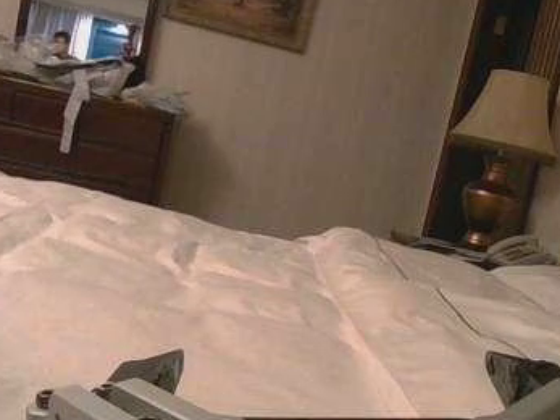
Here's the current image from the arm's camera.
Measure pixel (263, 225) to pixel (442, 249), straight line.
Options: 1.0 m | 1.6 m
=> 1.6 m
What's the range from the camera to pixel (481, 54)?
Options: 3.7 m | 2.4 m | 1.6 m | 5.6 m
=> 3.7 m
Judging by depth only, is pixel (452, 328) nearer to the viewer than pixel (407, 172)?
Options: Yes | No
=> Yes
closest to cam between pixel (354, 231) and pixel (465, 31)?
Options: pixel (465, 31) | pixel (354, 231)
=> pixel (354, 231)
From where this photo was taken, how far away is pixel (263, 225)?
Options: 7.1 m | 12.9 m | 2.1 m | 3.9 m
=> 3.9 m
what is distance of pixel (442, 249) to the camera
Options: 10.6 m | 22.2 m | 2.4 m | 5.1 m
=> 2.4 m
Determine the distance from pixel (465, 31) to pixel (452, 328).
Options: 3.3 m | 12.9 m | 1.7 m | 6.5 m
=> 3.3 m
